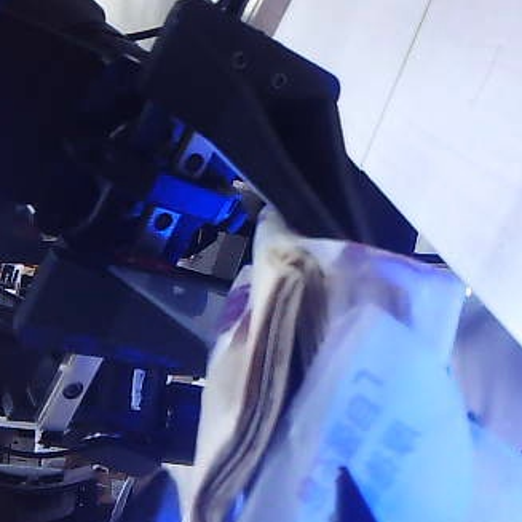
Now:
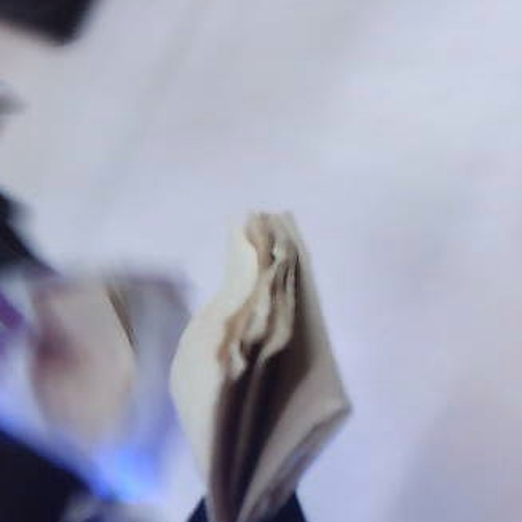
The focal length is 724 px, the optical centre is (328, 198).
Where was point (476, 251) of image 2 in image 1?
out of view
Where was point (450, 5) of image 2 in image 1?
out of view
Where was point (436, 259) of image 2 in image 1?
out of view
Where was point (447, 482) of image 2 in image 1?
out of view
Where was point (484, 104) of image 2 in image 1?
out of view
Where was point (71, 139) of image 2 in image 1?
out of view
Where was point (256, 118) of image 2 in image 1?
out of view
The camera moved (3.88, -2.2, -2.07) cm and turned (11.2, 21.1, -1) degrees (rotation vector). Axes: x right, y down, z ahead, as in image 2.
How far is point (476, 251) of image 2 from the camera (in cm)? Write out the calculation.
Match in image 1: out of view, so can't triangulate
Estimated depth ≈ 26.3 cm
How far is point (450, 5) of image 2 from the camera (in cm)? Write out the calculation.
Match in image 1: out of view, so can't triangulate
Estimated depth ≈ 32.1 cm
